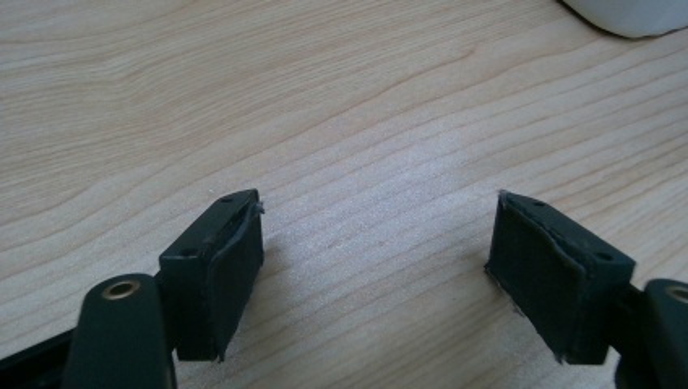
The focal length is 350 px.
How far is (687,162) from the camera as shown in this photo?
0.128 meters

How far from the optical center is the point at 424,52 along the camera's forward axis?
15.3cm

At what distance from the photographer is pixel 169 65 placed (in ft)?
0.473

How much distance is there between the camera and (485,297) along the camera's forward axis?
102mm

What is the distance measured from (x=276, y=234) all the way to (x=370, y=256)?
0.099 ft

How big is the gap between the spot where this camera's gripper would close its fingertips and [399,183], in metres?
0.016

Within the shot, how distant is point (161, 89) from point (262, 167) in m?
0.056

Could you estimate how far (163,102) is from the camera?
13.4 centimetres

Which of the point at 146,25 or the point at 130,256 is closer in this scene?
the point at 130,256

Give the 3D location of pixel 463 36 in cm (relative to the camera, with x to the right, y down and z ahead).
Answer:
(5.5, -7.2, 15.9)

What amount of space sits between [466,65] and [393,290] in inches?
4.07

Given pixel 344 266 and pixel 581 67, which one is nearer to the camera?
pixel 344 266

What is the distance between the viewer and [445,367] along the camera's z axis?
9.3 centimetres

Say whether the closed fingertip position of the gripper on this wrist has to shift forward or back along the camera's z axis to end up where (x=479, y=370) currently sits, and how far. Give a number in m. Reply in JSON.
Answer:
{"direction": "back", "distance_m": 0.019}

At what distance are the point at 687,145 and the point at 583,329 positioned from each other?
11.7 cm

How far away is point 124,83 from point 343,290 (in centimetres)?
11.9

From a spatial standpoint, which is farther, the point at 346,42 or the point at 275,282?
the point at 346,42

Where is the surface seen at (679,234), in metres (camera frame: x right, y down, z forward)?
(0.110, 0.013, 0.114)

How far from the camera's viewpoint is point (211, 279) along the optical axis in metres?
0.062

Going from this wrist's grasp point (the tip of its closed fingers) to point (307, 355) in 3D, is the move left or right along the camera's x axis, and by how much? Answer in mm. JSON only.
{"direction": "left", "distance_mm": 20}

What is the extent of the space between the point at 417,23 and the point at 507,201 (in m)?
0.115

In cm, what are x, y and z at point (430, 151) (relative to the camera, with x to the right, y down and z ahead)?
(3.2, -1.5, 12.7)

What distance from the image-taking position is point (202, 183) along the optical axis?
11.8cm

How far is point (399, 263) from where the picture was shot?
107 mm

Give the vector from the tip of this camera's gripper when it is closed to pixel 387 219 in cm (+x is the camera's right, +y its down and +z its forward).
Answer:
(0.4, 0.2, 0.1)
